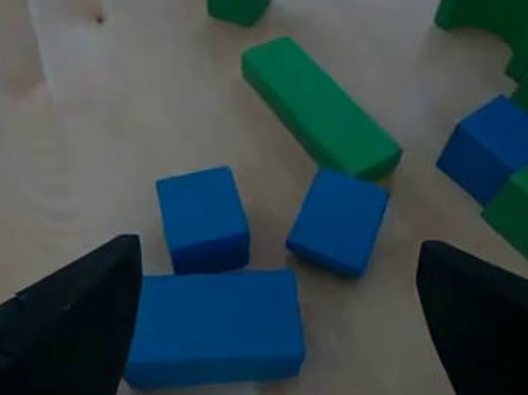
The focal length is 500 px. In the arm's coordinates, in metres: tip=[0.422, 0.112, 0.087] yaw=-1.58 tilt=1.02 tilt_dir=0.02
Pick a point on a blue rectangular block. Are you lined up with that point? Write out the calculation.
Blue rectangular block: at (219, 326)
Spot straight below the gripper: (274, 347)
Error right in the image ≈ -0.017 m
Error up in the image ≈ 0.006 m
Image right, in the arm's axes = (cos(yaw), sin(yaw)) = (cos(-1.58), sin(-1.58)) = (-0.009, -1.000)
Image up, in the arm's axes = (-sin(yaw), cos(yaw)) = (1.000, -0.009)
Move = error right × image right + error up × image up = -0.017 × (-0.009, -1.000) + 0.006 × (1.000, -0.009) = (0.006, 0.017) m
New position = tip + move = (0.422, 0.112) + (0.006, 0.017) = (0.428, 0.129) m
Length of the move = √(0.006² + 0.017²) = 0.018 m
Lined up (within 0.02 m)? 0.018 < 0.02, so yes
